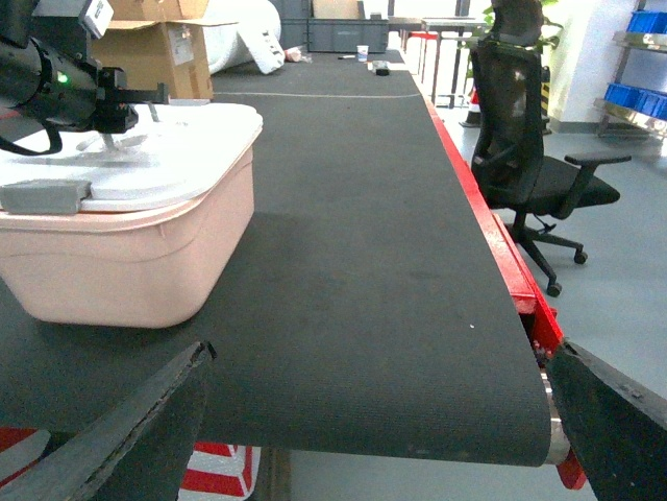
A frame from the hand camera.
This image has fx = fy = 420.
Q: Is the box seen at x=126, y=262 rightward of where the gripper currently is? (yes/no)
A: no
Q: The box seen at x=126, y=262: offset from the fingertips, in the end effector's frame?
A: left 20.0 cm, then down 11.4 cm, then forward 23.3 cm
